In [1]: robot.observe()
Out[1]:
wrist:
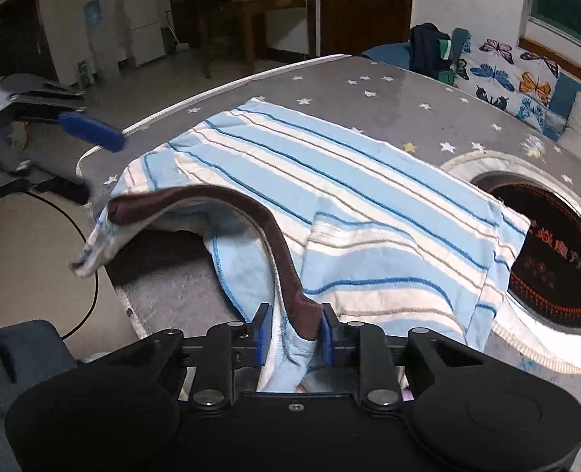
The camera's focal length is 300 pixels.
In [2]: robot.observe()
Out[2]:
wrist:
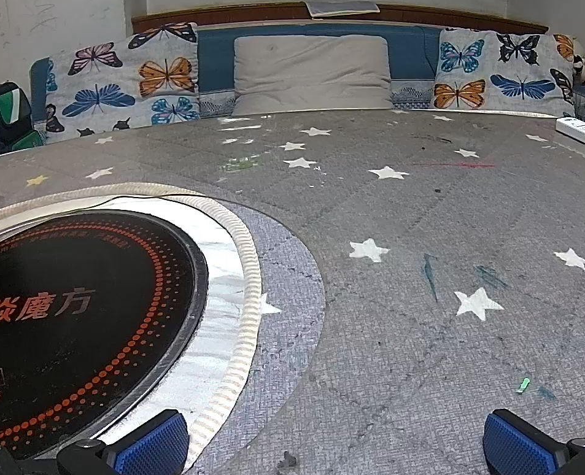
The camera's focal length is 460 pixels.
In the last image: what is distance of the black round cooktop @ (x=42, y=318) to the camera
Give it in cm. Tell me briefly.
Depth: 21 cm.

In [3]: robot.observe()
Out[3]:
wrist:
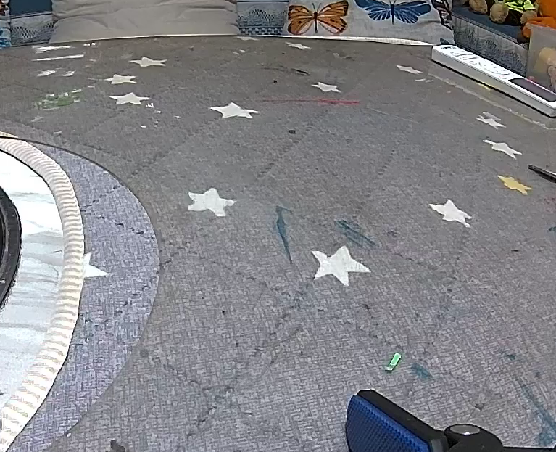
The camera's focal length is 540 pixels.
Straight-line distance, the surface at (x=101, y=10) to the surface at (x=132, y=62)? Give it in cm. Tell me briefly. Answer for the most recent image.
Looks like 126 cm.

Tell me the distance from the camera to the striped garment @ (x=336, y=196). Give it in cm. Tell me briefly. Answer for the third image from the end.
Roughly 28 cm.

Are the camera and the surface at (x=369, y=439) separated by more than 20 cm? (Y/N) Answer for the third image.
N

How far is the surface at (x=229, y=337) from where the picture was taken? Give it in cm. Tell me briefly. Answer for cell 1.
That's 9 cm.

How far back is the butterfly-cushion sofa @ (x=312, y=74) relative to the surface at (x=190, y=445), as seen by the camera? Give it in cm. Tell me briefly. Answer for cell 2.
Something like 148 cm.

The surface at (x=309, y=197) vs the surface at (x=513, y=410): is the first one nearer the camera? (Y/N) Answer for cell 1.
N

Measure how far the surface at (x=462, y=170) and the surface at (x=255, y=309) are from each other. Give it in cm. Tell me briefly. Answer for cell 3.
About 19 cm.

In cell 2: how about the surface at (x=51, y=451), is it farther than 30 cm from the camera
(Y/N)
N

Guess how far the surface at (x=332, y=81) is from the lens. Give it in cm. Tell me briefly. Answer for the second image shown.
162 cm from the camera.

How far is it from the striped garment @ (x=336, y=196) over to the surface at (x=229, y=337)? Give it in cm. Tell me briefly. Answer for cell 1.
My estimate is 22 cm.

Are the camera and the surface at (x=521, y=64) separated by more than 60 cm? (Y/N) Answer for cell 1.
Y

